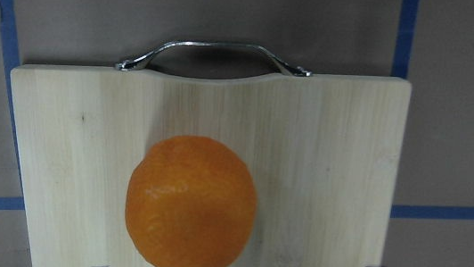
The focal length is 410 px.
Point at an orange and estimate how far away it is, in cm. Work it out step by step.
Pixel: (192, 193)
Opposite edges: (126, 206), (256, 206)
Apparent size = 256 - 126 = 130 px
Real size ≈ 6.9 cm
Distance from the camera = focal length * real size / apparent size = 410 * 6.9 / 130 = 21.8 cm
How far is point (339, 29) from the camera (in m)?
0.25
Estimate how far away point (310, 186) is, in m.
0.27
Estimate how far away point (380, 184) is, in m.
0.27
